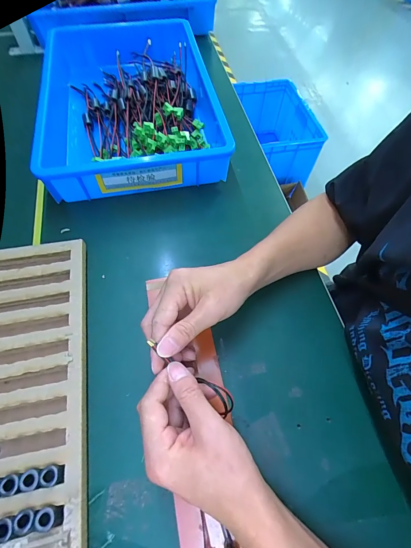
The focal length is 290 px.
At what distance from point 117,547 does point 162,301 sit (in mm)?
232

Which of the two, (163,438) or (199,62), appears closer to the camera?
(163,438)

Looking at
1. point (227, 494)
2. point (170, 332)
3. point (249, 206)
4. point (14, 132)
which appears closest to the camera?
point (227, 494)

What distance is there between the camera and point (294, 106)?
1.124 meters

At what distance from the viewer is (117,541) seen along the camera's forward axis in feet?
0.895

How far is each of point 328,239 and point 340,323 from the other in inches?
4.34

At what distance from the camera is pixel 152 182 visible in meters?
0.463

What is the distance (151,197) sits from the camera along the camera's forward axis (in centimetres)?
47.5

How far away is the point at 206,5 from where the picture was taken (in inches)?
26.51

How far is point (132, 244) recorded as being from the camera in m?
0.444

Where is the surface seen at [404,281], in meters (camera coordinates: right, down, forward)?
(0.185, 0.007, 0.270)

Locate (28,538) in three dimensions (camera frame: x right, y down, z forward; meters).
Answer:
(-0.153, 0.229, 0.251)

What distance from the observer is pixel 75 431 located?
295 millimetres

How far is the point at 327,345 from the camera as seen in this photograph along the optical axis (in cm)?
36.8

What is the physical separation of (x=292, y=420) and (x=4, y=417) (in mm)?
322

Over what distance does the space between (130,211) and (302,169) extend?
0.817m

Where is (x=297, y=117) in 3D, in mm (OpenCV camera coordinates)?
(347, -586, 1089)

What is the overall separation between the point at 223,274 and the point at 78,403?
206 mm

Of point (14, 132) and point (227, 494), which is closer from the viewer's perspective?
point (227, 494)

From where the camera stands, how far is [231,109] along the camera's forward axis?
647 mm

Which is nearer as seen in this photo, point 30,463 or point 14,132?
point 30,463

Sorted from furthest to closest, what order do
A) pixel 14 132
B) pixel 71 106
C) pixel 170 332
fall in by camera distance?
pixel 71 106
pixel 14 132
pixel 170 332

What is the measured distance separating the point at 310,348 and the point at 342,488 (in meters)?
0.144
